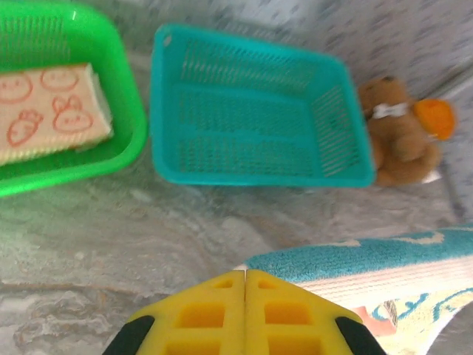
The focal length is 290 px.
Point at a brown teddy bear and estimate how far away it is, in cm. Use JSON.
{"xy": [395, 129], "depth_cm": 54.4}
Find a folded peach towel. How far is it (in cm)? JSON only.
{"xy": [44, 103], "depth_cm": 39.4}
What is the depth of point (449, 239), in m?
0.149
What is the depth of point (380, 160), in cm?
56.7
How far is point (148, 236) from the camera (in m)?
0.425
